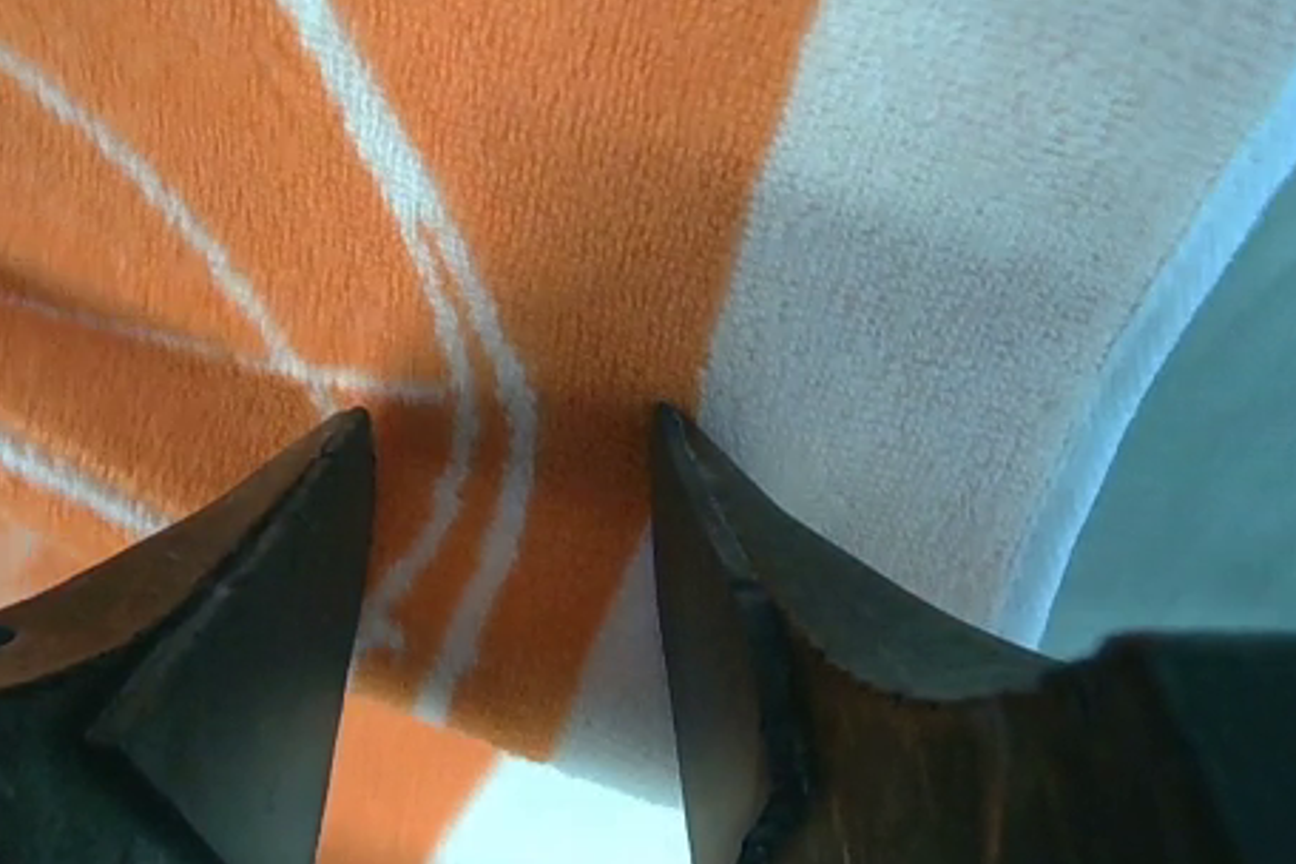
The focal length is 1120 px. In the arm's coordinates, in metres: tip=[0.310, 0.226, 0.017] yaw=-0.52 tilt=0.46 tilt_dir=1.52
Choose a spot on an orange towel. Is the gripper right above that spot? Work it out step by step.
Orange towel: pixel (174, 44)
Spot straight below the gripper: (509, 440)
Offset right in the picture ≈ -0.043 m
Offset up in the picture ≈ 0.050 m
Picture right, in the arm's axes = (cos(yaw), sin(yaw)) = (cos(-0.52), sin(-0.52)) = (0.868, -0.497)
Picture up, in the arm's axes = (-sin(yaw), cos(yaw)) = (0.497, 0.868)
Move = offset right × picture right + offset up × picture up = -0.043 × (0.868, -0.497) + 0.050 × (0.497, 0.868) = (-0.012, 0.065) m
Target = tip + move = (0.310, 0.226) + (-0.012, 0.065) = (0.298, 0.291) m
Distance to move = √((-0.012)² + 0.065²) = 0.066 m
Lined up (within 0.02 m)? 0.066 ≥ 0.02, so no
